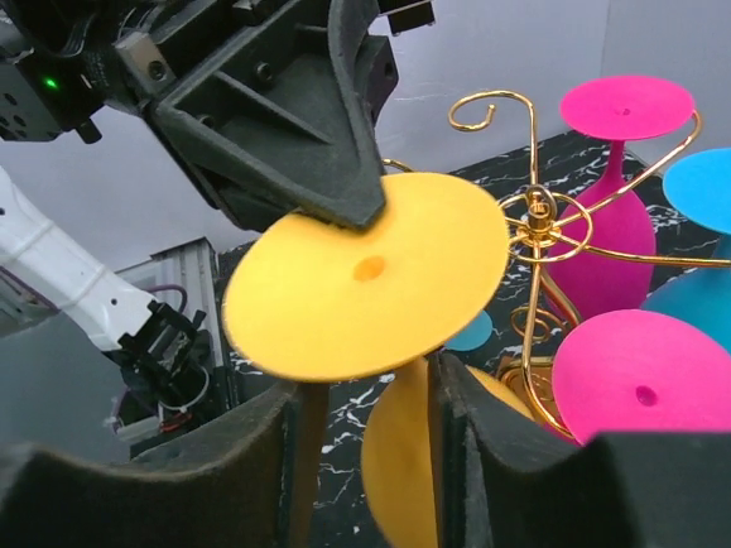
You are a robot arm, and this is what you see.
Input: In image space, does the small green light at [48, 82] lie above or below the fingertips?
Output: above
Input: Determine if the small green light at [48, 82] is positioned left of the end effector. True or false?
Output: true
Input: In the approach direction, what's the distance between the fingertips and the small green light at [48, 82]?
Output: 15.3 cm
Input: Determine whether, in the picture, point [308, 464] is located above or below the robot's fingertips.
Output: below
